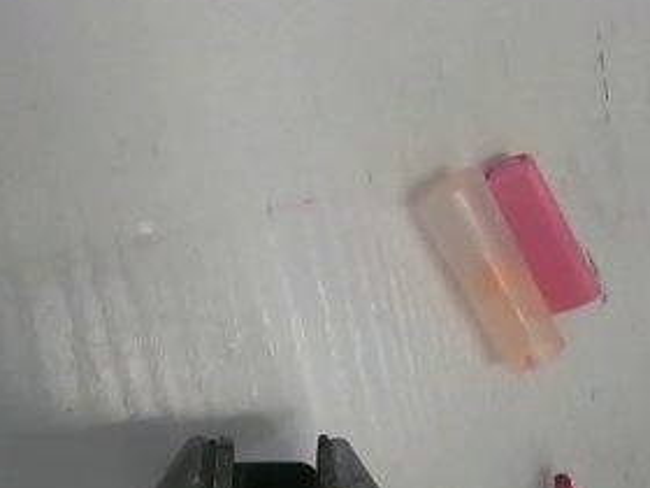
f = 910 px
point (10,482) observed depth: 13 cm
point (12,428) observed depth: 13 cm
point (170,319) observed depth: 14 cm
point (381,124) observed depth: 16 cm
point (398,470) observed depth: 16 cm
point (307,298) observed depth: 16 cm
